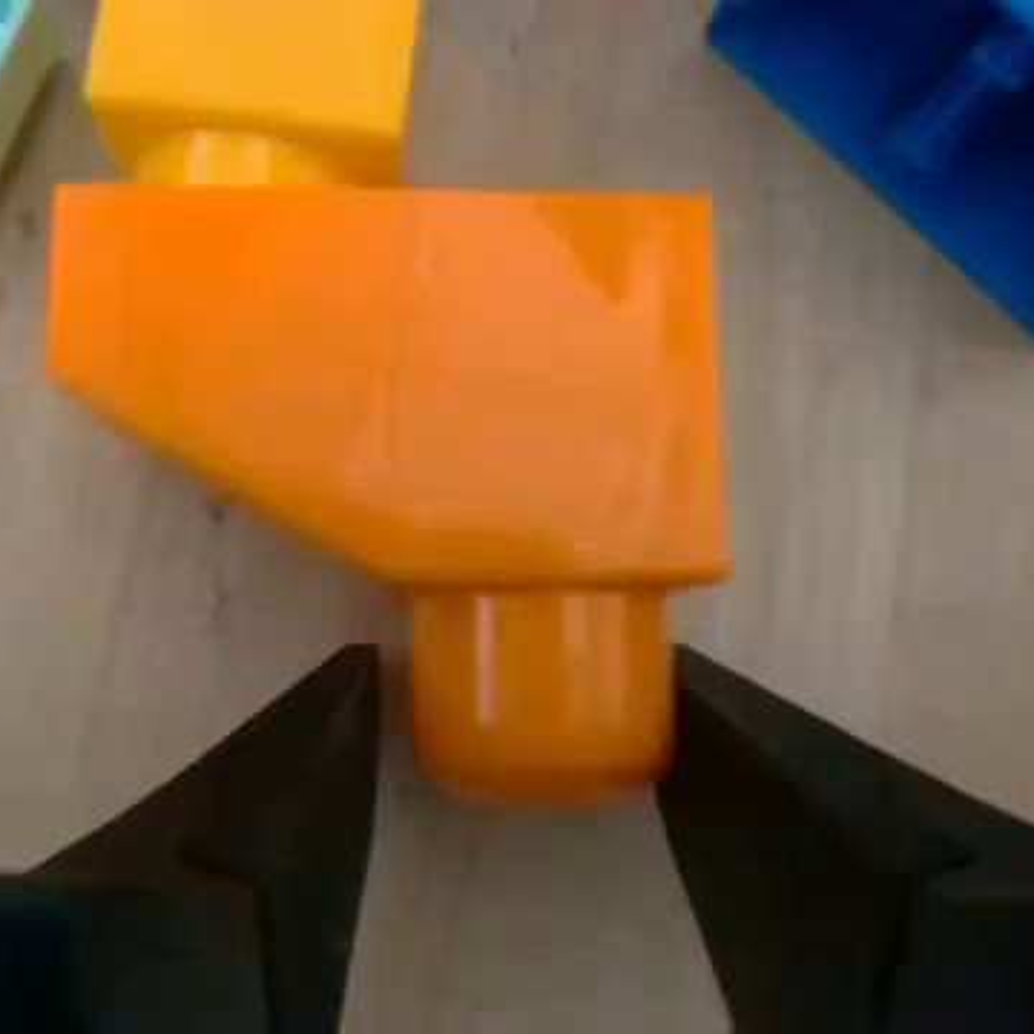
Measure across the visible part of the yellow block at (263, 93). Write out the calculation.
Physical span ≈ 3.2 cm
Opposite edges: (84, 93), (409, 93)
Span in pixels = 409 − 84 = 325 px
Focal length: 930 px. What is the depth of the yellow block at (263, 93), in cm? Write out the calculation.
Distance from the camera = focal length × physical span / span in pixels = 930 × 3.2 / 325 = 9.2 cm
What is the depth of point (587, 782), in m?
0.091
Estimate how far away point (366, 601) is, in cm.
11.3
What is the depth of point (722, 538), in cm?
8.6
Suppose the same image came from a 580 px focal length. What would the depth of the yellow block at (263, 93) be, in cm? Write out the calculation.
Distance from the camera = focal length × physical span / span in pixels = 580 × 3.2 / 325 = 5.7 cm
